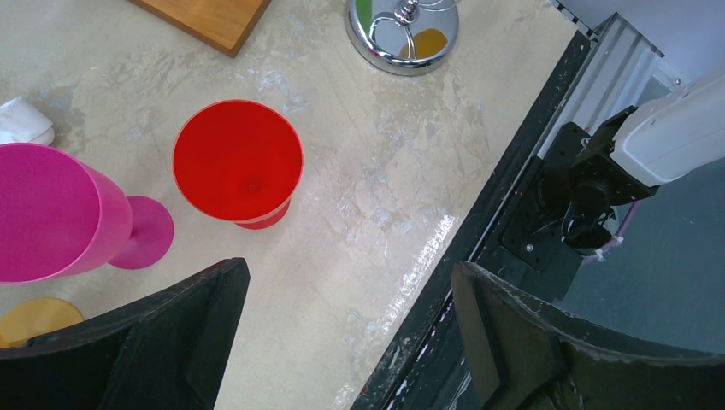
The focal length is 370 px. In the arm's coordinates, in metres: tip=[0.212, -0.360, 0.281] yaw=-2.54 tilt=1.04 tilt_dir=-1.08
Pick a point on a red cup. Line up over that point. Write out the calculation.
Red cup: at (238, 149)
Going straight down, the gripper lands at: (313, 273)
Error right in the image ≈ -0.072 m
Error up in the image ≈ 0.098 m
Image right, in the arm's axes = (cos(yaw), sin(yaw)) = (cos(-2.54), sin(-2.54)) = (-0.824, -0.566)
Image up, in the arm's axes = (-sin(yaw), cos(yaw)) = (0.566, -0.824)
Move = error right * image right + error up * image up = -0.072 * (-0.824, -0.566) + 0.098 * (0.566, -0.824) = (0.115, -0.040) m
Goal = tip + move = (0.212, -0.360) + (0.115, -0.040) = (0.327, -0.400) m
Length of the move = sqrt(0.115^2 + (-0.040)^2) = 0.122 m
Lined up already (within 0.02 m)? 0.122 >= 0.02, so no
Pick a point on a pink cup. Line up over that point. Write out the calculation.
Pink cup: at (73, 226)
Going straight down, the gripper lands at: (313, 273)
Error right in the image ≈ -0.200 m
Error up in the image ≈ 0.034 m
Image right, in the arm's axes = (cos(yaw), sin(yaw)) = (cos(-2.54), sin(-2.54)) = (-0.824, -0.566)
Image up, in the arm's axes = (-sin(yaw), cos(yaw)) = (0.566, -0.824)
Move = error right * image right + error up * image up = -0.200 * (-0.824, -0.566) + 0.034 * (0.566, -0.824) = (0.184, 0.085) m
Goal = tip + move = (0.212, -0.360) + (0.184, 0.085) = (0.396, -0.275) m
Length of the move = sqrt(0.184^2 + 0.085^2) = 0.203 m
Lined up already (within 0.02 m)? 0.203 >= 0.02, so no
